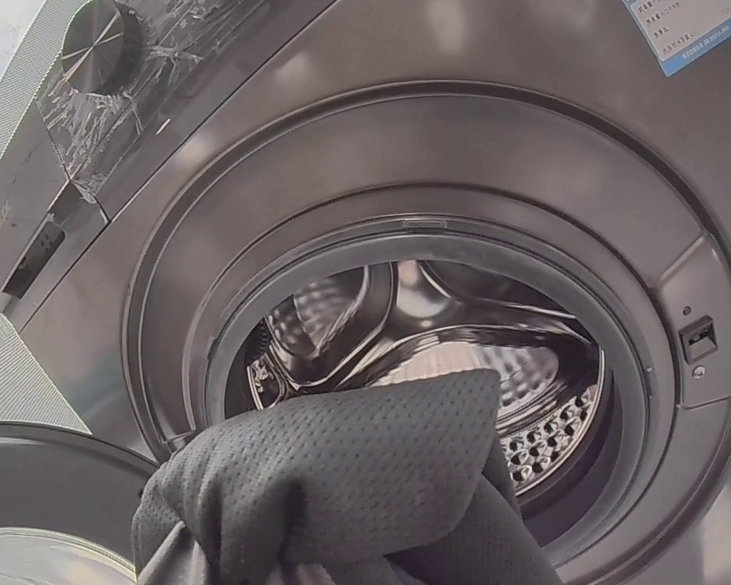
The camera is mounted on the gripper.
Report the depth value at point (85, 206).
(A) 0.122 metres
(B) 0.228 metres
B
i need the depth for point (520, 134)
(A) 0.776 metres
(B) 0.388 metres
(C) 1.555 metres
(D) 0.194 metres
D
What is the depth value of point (548, 292)?
(A) 0.218 metres
(B) 0.101 metres
A
what is distance of point (227, 190) to the camera
(A) 0.378 metres
(B) 0.133 metres
(C) 0.224 metres
(D) 0.078 metres
C
Guess how far point (172, 359) is from the lens.
(A) 0.132 metres
(B) 1.309 metres
(C) 0.284 metres
(D) 0.610 metres
C
What depth does the camera see point (196, 279) at?
(A) 0.056 metres
(B) 0.119 metres
(C) 0.253 metres
C
depth from camera for point (10, 269)
(A) 0.557 metres
(B) 1.223 metres
(C) 2.685 metres
(D) 0.254 metres
D
